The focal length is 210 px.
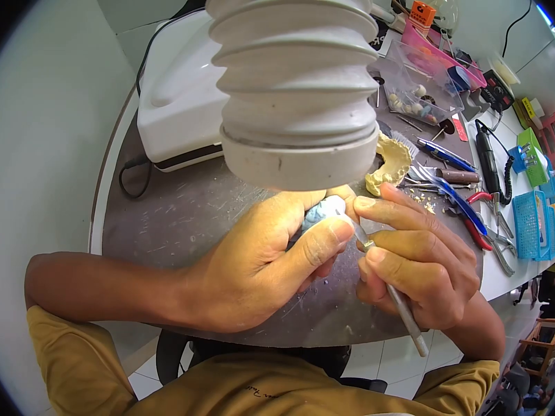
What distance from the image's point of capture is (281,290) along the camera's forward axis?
10.3 cm

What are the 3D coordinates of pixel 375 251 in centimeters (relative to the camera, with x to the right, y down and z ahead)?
(5.5, 2.4, 11.0)

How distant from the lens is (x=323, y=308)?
17.2cm

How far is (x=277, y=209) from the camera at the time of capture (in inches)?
4.54

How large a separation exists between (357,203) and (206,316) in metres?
0.112

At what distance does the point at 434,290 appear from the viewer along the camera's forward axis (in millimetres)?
72

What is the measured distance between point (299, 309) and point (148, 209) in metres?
0.168

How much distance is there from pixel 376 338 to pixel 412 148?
0.677 ft

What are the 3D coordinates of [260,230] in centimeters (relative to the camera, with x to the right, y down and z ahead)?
(-0.9, 1.2, 11.0)

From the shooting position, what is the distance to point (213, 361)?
31.5 centimetres

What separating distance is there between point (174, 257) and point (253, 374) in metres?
0.243

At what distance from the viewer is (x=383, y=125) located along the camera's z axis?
21.6 centimetres

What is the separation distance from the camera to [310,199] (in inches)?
4.81

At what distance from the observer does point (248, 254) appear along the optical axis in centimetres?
10.6

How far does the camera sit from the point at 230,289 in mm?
104

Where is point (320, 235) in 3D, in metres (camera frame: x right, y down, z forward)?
(0.023, 0.015, 0.113)
